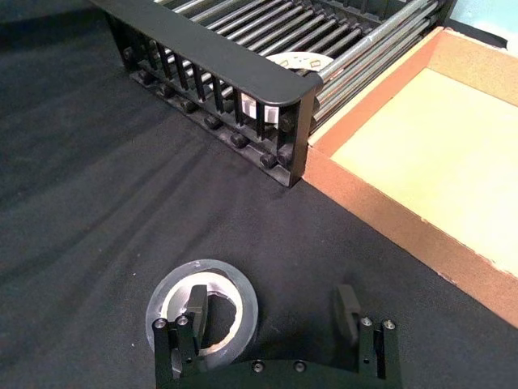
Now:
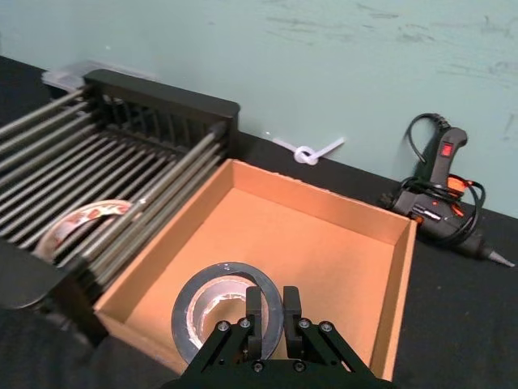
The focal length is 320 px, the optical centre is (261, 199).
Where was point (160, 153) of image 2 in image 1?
[342, 20]
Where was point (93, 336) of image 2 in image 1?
[292, 175]
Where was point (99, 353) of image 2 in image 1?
[293, 193]
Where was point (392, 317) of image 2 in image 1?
out of view
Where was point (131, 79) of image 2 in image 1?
out of view
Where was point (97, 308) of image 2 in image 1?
[310, 142]
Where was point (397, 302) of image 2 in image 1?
out of view
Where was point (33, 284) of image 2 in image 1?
[284, 86]
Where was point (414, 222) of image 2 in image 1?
out of view
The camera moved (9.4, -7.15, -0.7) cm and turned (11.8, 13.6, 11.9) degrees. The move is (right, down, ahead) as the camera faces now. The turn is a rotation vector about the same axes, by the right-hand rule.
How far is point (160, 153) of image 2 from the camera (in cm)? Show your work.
Match in image 1: (342, 20)
Lens distortion: small
Corrected for the turn = (342, 20) rotated by (-11.8, -13.6, -11.9) degrees = (233, 97)
Parallax in x = 233 - 160 = 73 px
Pixels from centre = 233 - 261 = -28 px
Depth = (focal length * move right - pixels from centre * move ahead) / parallax = (320 * 9.4 - (-28) * (-0.7)) / 73 = (3008 - 19.6) / 73 = 2988.4 / 73 = 40.9 cm
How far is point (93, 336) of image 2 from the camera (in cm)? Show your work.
Match in image 1: (292, 175)
Lens distortion: small
Corrected for the turn = (292, 175) rotated by (-11.8, -13.6, -11.9) degrees = (217, 243)
Parallax in x = 217 - 93 = 124 px
Pixels from centre = 217 - 261 = -44 px
Depth = (focal length * move right - pixels from centre * move ahead) / parallax = (320 * 9.4 - (-44) * (-0.7)) / 124 = (3008 - 30.8) / 124 = 2977.2 / 124 = 24.0 cm
